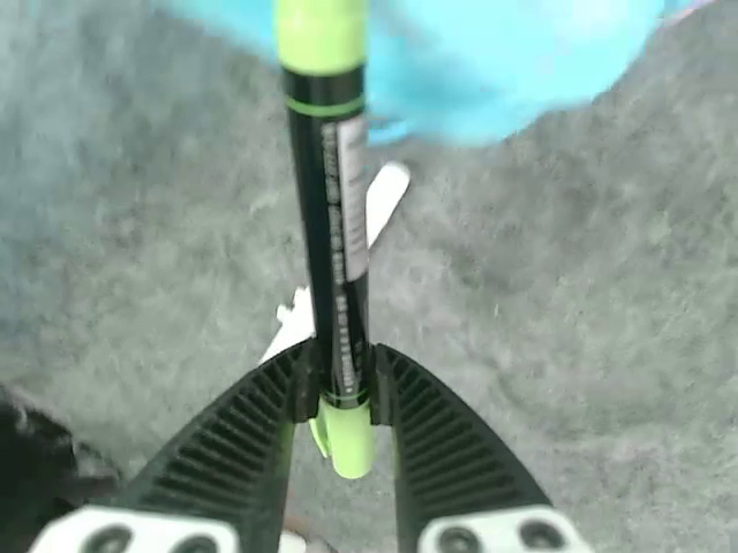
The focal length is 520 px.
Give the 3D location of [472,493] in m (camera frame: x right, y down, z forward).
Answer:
(0.015, 0.036, 0.086)

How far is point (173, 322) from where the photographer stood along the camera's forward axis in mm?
221

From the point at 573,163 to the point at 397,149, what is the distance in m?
0.062

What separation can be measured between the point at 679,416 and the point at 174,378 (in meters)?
0.227

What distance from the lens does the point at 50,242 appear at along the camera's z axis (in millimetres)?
206

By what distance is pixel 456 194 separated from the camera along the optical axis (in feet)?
0.623

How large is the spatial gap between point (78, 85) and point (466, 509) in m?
0.181

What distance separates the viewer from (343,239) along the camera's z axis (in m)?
0.098

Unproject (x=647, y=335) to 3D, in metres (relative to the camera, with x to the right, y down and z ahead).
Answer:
(0.110, 0.024, 0.215)

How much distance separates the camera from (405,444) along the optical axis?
99 mm

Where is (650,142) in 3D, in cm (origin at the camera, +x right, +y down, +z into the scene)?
(9.3, -4.6, 17.9)

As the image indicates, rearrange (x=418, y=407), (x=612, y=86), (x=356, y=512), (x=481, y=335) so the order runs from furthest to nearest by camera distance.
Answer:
(x=356, y=512)
(x=481, y=335)
(x=612, y=86)
(x=418, y=407)

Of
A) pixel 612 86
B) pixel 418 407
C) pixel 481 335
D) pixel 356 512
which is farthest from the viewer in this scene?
pixel 356 512

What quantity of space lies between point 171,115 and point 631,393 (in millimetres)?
217

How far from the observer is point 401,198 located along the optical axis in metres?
0.191

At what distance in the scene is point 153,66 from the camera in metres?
0.174

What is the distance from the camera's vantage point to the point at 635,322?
8.34 inches

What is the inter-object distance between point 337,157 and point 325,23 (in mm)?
21

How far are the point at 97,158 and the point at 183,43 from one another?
2.13 inches

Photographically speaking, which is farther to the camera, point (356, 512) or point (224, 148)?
point (356, 512)

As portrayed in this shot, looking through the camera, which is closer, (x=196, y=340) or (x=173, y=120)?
(x=173, y=120)

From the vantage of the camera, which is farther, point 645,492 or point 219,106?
point 645,492

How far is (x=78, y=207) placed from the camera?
19.8 centimetres
